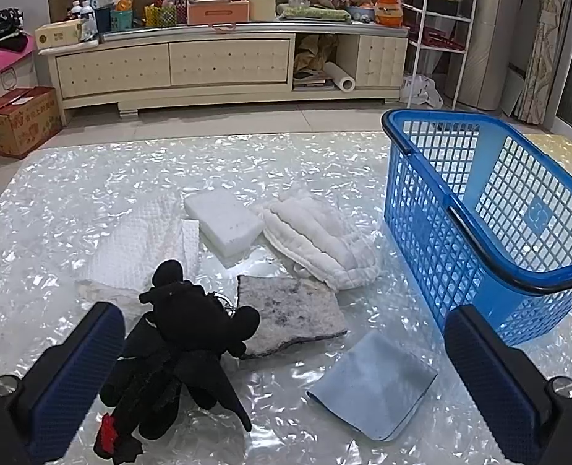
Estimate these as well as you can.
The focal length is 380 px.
Operator: How far back from the lens is the black plush toy at (177, 355)? [centimeters]
Robot: 26.0
Operator: How far back from the lens is the white textured towel at (140, 249)? [centimeters]
Robot: 34.7
Operator: How far back from the lens is the TV cabinet at (214, 70)? [centimeters]
Robot: 154.9
